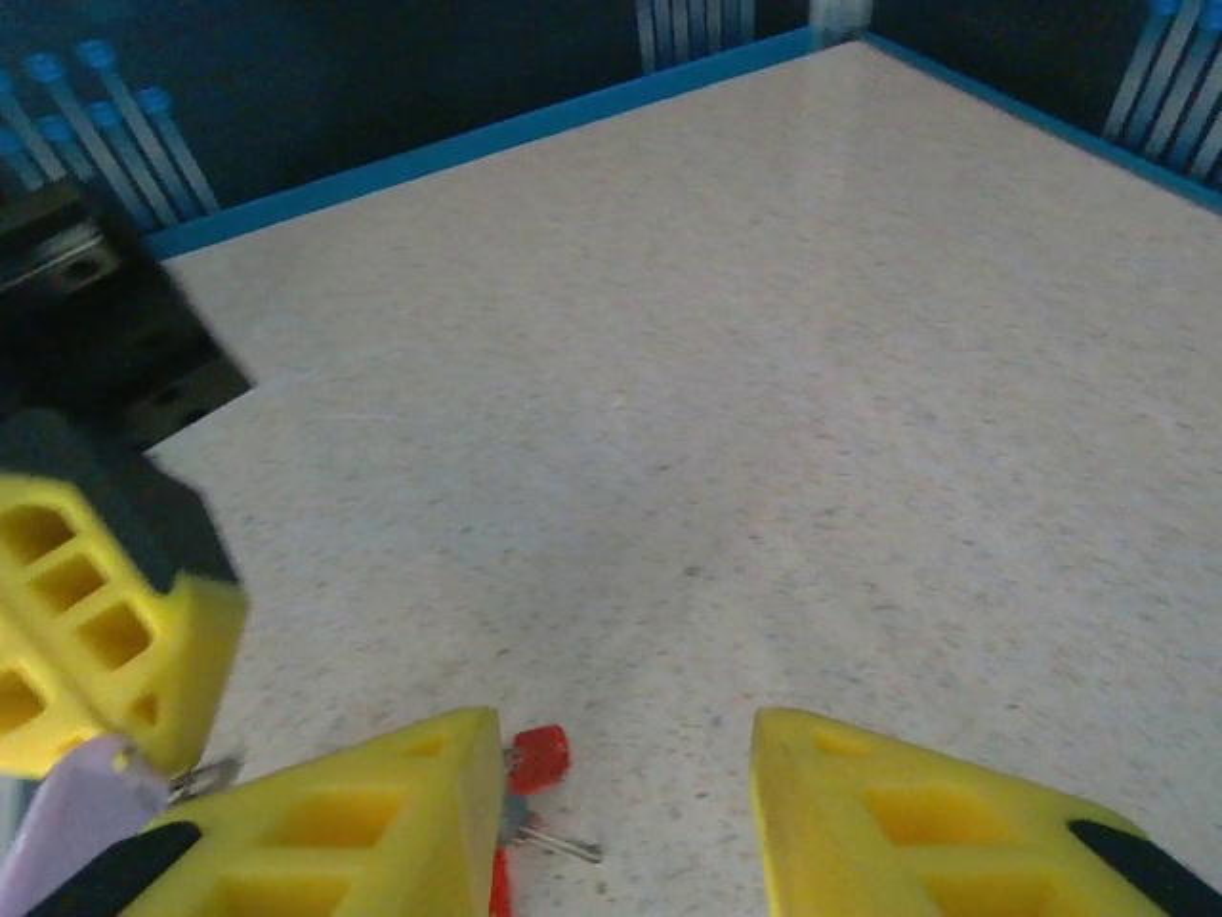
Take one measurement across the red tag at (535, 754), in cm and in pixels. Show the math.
Physical span ≈ 2.2 cm
Endpoints: (529, 729), (544, 787)
Span in the image = √((544 − 529)² + (787 − 729)²) = 60 px
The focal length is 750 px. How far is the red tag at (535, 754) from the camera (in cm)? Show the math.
Depth = focal length × physical span ÷ span in the image = 750 × 2.2 ÷ 60 = 27.5 cm
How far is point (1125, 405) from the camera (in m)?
0.380
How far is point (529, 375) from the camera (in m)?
0.447
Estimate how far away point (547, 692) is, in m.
0.314
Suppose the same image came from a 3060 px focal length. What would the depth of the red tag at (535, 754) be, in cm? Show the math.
Depth = focal length × physical span ÷ span in the image = 3060 × 2.2 ÷ 60 = 112.2 cm
